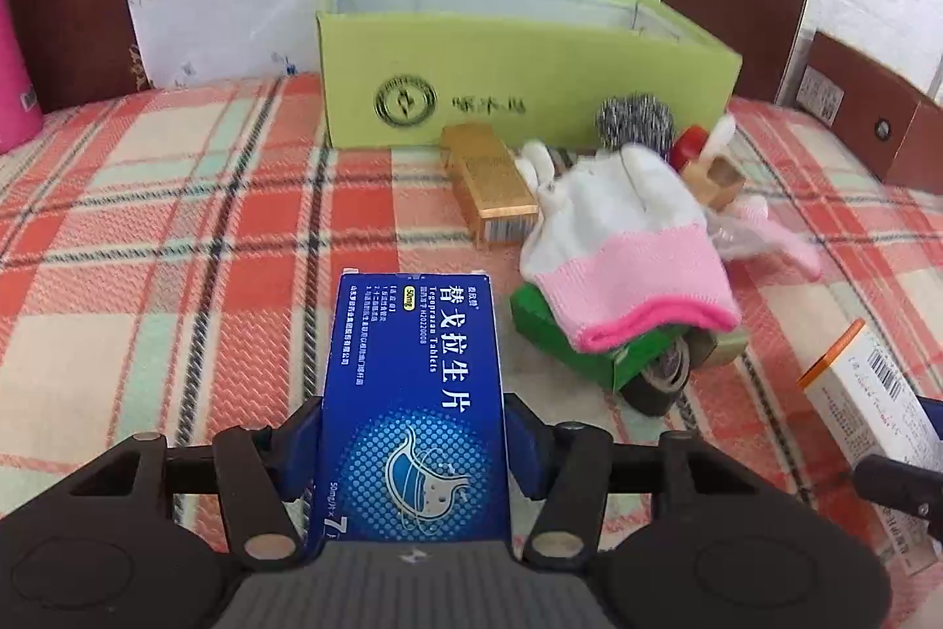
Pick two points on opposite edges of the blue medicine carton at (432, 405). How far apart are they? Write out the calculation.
Physical size ~ 5.2 cm
Edge pixels: (321, 412), (502, 402)
Size in pixels = sqrt((502 - 321)**2 + (412 - 402)**2) = 181 px
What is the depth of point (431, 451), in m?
0.127
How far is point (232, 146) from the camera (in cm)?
29.2
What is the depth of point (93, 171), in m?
0.277
